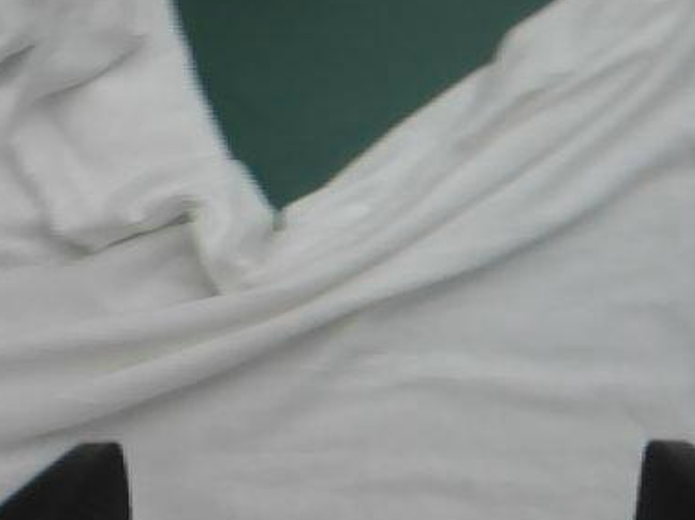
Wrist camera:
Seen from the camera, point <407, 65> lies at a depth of 0.41 meters.
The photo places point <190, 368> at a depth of 0.37 meters.
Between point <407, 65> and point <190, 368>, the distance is 0.17 meters.
